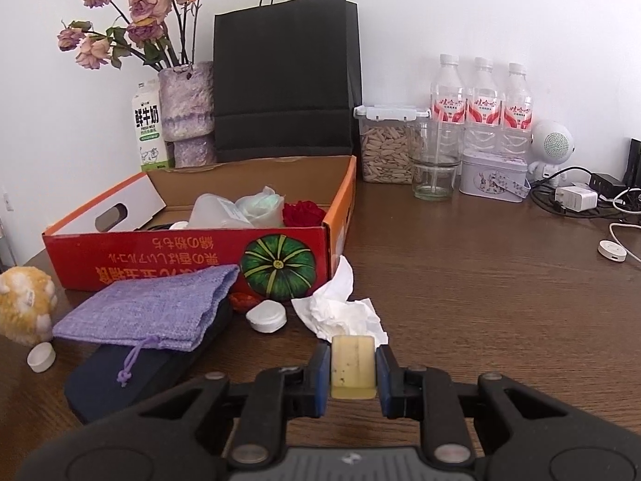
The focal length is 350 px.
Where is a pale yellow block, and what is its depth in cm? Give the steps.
Location: (353, 368)
Edges: (353, 335), (353, 399)
Apparent size = 399 - 335 = 64 px
Physical size ≈ 2.4 cm
Distance from the camera = focal length · physical size / apparent size = 350 · 2.4 / 64 = 13.1 cm
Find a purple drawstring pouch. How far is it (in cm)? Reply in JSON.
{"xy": [158, 308], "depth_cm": 19.9}
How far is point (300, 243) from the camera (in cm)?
23.6
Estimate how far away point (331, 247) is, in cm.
24.6
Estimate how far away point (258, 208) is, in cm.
32.3
